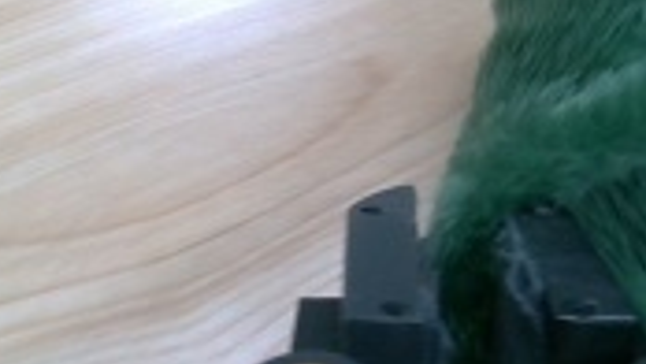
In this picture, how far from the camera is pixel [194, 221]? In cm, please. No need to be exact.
Approximately 14 cm.
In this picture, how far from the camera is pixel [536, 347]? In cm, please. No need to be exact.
Approximately 8 cm.
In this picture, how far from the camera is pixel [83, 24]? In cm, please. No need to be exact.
Approximately 17 cm.
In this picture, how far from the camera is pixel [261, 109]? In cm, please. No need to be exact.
Approximately 16 cm.
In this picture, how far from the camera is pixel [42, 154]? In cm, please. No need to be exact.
Approximately 15 cm.
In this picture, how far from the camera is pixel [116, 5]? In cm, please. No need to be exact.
Approximately 17 cm.
